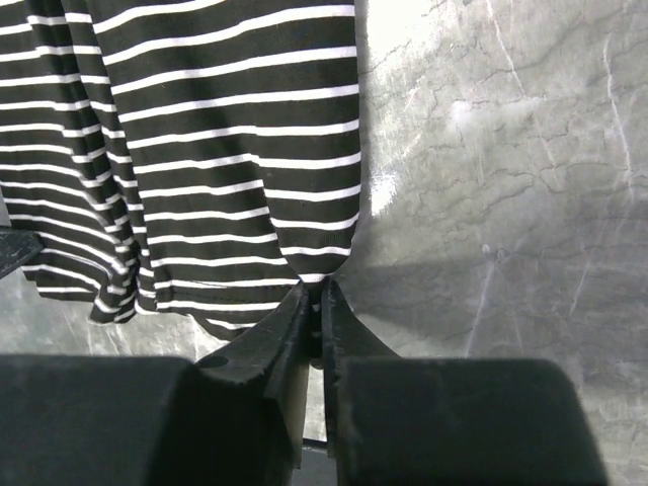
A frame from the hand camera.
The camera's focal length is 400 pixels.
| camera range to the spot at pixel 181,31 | 0.125 m. |
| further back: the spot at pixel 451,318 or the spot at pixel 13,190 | The spot at pixel 13,190. |
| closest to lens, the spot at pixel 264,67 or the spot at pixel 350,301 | The spot at pixel 264,67. |
